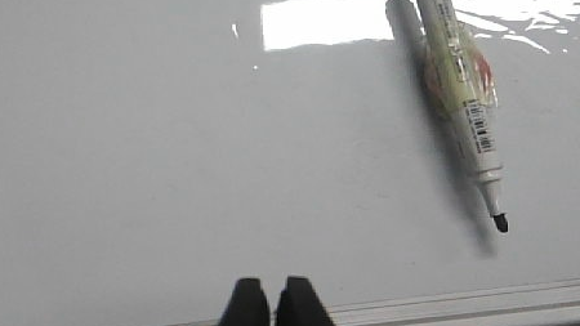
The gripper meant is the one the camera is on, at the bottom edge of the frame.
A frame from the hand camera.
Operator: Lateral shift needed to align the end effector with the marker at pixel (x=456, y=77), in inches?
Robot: Right by 3.4 inches.
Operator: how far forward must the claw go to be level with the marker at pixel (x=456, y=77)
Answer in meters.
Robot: Approx. 0.179 meters.
